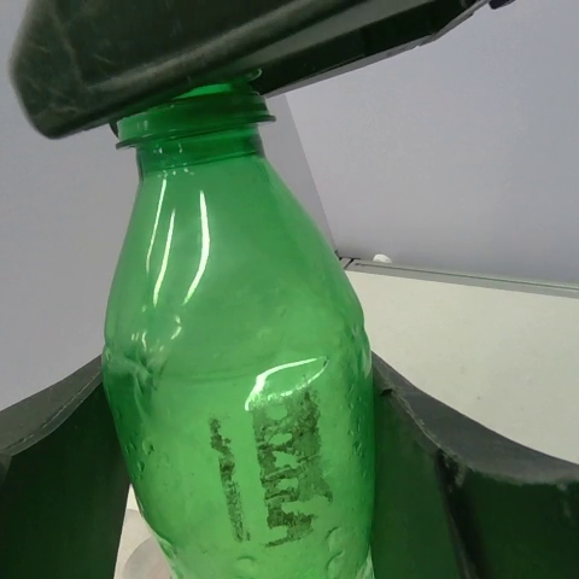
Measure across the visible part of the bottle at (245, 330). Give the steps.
Physical size: about 5.0 cm
Opposite edges: (105, 334), (363, 328)
Size in the image = sqrt((363 - 105)^2 + (334 - 328)^2) = 258 px
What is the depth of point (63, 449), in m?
0.084
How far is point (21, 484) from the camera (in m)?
0.070
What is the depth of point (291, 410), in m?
0.090
